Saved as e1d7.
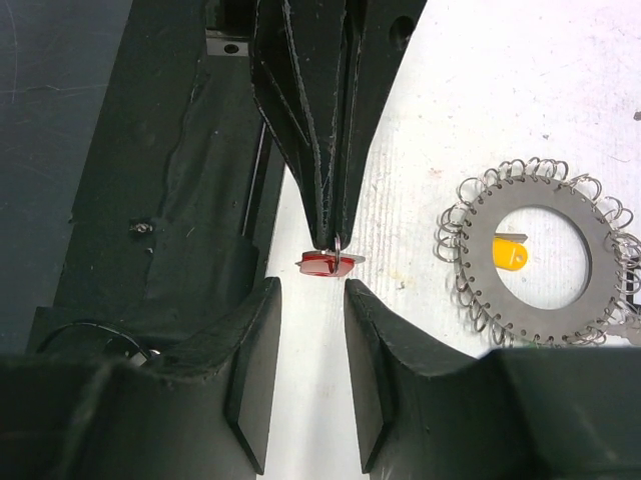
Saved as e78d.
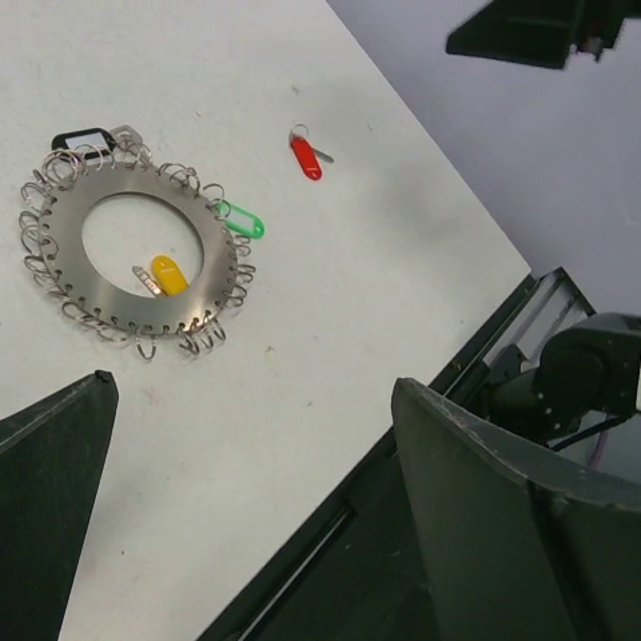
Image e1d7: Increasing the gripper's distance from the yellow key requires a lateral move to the left.
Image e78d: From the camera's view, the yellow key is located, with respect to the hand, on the left.
